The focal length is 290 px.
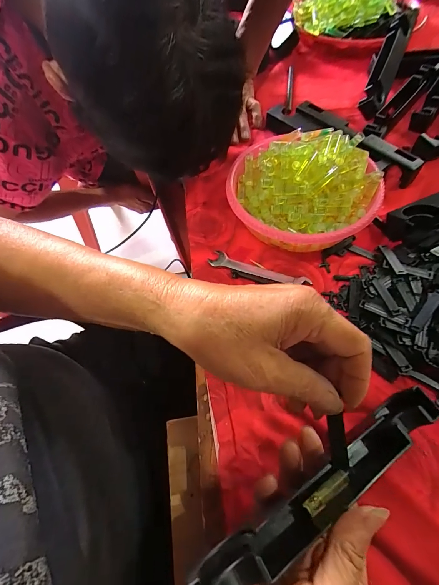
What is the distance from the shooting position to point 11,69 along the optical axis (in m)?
0.32

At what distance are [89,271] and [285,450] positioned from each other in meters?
0.18

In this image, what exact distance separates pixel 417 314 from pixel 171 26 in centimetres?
33.0

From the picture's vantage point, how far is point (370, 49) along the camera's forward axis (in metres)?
0.52

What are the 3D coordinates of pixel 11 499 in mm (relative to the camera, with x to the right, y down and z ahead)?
(-116, 115, 160)

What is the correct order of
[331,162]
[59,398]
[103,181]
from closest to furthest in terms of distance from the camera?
[59,398] → [331,162] → [103,181]

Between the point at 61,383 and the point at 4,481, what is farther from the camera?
the point at 61,383

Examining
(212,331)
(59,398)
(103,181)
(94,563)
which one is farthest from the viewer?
(103,181)

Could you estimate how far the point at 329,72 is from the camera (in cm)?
52.1

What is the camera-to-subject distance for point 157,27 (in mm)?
226

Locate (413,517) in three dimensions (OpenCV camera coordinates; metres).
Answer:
(0.142, 0.166, 0.211)

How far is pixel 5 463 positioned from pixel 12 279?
0.399 ft

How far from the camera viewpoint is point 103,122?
293 millimetres

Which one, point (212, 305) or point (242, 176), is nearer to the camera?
point (212, 305)

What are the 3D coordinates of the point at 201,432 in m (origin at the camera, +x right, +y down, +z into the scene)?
(-0.017, 0.126, 0.260)

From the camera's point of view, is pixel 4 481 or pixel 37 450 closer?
pixel 4 481

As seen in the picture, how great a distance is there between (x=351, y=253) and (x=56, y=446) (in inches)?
13.31

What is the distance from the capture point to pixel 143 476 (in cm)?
28.3

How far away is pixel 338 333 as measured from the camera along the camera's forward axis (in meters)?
0.16

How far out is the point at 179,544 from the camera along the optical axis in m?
0.23

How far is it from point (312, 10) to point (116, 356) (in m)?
0.76

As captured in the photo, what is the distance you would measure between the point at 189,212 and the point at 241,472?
293 millimetres

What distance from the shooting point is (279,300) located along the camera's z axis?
0.16 metres
